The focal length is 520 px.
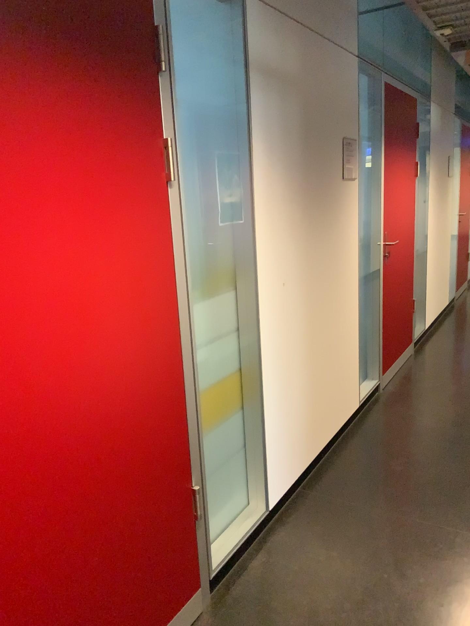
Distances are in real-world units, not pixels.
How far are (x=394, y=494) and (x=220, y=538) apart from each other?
92cm

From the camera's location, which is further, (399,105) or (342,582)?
(399,105)

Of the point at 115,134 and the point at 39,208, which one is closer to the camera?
the point at 39,208

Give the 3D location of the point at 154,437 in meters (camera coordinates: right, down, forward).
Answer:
(-0.24, 0.40, 1.58)

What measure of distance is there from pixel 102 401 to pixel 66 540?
35 cm

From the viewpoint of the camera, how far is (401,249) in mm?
3881

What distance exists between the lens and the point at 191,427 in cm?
174

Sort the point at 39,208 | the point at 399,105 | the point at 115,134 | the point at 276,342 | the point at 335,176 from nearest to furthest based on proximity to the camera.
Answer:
the point at 39,208 → the point at 115,134 → the point at 276,342 → the point at 335,176 → the point at 399,105

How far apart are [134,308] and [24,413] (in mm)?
429

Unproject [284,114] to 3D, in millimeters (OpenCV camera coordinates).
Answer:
(209, -799, 2172)

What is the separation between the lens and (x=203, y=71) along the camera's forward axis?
6.35 ft

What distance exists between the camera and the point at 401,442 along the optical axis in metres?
2.97

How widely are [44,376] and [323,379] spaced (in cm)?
183

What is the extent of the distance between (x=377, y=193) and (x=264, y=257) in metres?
1.60

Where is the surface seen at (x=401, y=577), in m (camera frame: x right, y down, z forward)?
(0.63, 1.02, 1.95)

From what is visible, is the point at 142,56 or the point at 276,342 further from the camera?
the point at 276,342

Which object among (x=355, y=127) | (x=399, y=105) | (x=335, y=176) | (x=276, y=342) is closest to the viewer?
(x=276, y=342)

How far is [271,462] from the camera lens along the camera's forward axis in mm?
2307

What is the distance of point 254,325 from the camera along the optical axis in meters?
2.16

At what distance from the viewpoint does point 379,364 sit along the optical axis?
12.1 feet

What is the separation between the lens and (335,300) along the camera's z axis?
2.88 metres

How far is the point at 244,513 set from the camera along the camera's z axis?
2246mm

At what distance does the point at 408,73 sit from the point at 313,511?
3.08 m
